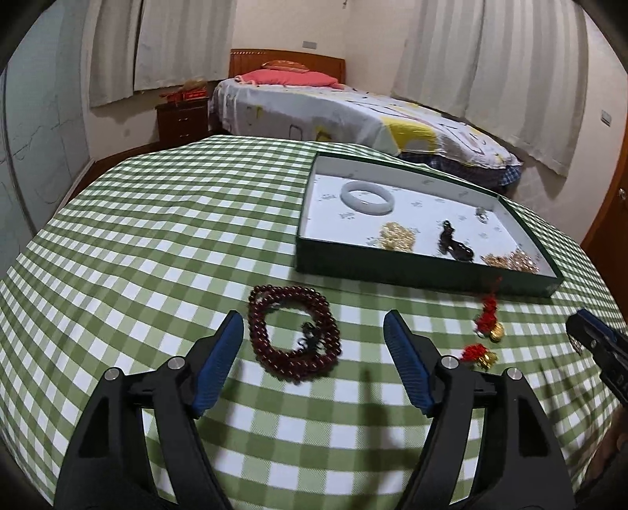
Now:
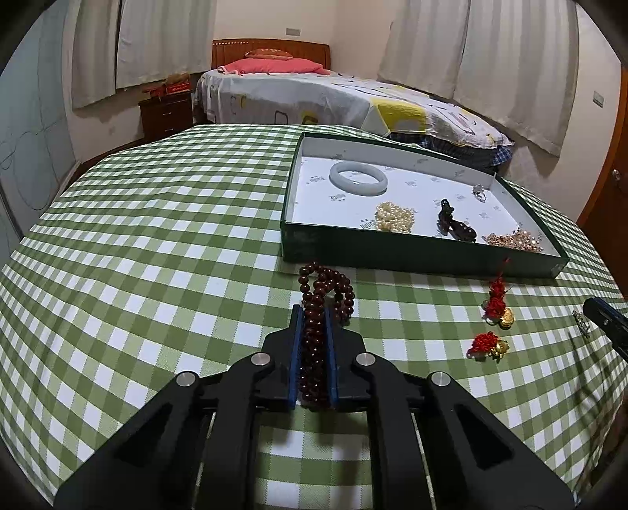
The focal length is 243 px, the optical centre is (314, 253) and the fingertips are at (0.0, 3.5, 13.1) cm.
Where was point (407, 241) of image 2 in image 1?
[408, 259]
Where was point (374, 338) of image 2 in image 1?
[373, 343]
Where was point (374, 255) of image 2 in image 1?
[377, 270]
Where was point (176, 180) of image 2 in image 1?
[196, 189]
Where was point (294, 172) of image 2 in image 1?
[308, 189]
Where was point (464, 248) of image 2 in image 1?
[461, 267]
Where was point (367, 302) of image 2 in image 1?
[369, 311]
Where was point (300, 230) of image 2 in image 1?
[311, 244]
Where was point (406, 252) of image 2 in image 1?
[407, 268]
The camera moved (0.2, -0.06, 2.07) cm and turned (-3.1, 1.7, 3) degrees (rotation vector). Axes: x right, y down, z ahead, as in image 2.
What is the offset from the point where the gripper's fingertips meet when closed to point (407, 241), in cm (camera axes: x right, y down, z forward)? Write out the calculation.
Same point in image 1: (408, 259)
Lens distortion: small
Without the rotation = (408, 259) rotated by (3.1, -1.7, -3) degrees = (400, 241)
Disparity in x = 400 − 407 = -7 px, too small to triangulate
Depth ≈ 15.3 cm
Right of the camera ≈ 6.2 cm
Down from the camera ≈ -0.8 cm
Offset = (right, down, depth) − fingertips = (6.2, -0.8, 15.3) − (0.0, 3.5, 13.1) = (6.2, -4.3, 2.2) cm
Between the fingers? no
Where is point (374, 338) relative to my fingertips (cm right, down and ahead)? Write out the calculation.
Same point in image 1: (373, 343)
Lens distortion: small
Without the rotation = (373, 343) rotated by (3.1, -1.7, -3) degrees = (369, 325)
Disparity in y = 325 − 338 = -13 px
Pixels from centre = 325 − 253 = 72 px
Depth = (focal length × move down − pixels from centre × move ahead) / disparity = (243 × (-0.06) − 72 × 2.07) / (-13) = (-14.58 − 149.04) / (-13) = -163.62 / (-13) = 12.6 cm
Right of the camera ≈ 3.3 cm
Down from the camera ≈ 4.7 cm
Offset = (right, down, depth) − fingertips = (3.3, 4.7, 12.6) − (0.0, 3.5, 13.1) = (3.3, 1.2, -0.5) cm
Between the fingers? maybe
